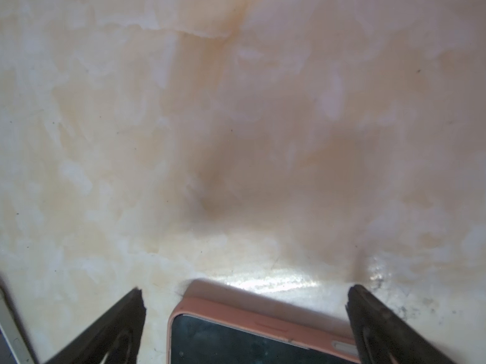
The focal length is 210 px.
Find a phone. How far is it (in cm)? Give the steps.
Location: (226, 340)
Edge pixels: (168, 336), (338, 336)
Size in pixels = 338 - 168 = 170 px
True size ~ 9.3 cm
Depth = focal length * true size / size in pixels = 210 * 9.3 / 170 = 11.5 cm
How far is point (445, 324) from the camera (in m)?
0.098
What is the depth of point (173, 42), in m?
0.105
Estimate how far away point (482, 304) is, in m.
0.093
